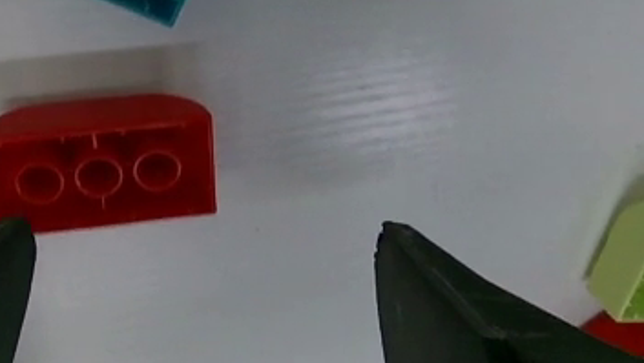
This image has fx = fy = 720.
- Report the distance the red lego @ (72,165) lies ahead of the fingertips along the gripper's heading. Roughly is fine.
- About 4 centimeters.
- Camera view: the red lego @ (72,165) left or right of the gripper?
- Left.
